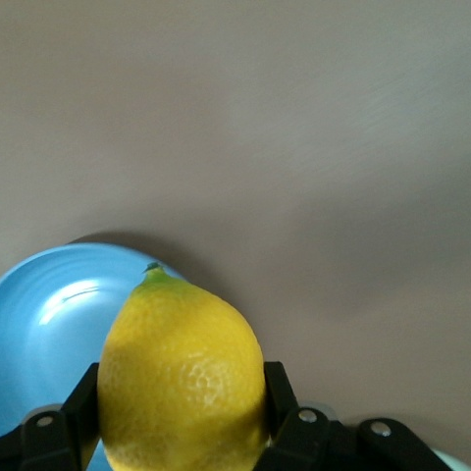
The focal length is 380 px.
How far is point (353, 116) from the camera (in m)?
0.250
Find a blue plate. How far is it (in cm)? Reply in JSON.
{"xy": [43, 321], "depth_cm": 27.9}
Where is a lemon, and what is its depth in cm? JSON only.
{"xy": [181, 392], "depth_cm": 11.0}
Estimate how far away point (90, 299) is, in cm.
27.3
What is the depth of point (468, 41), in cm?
23.8
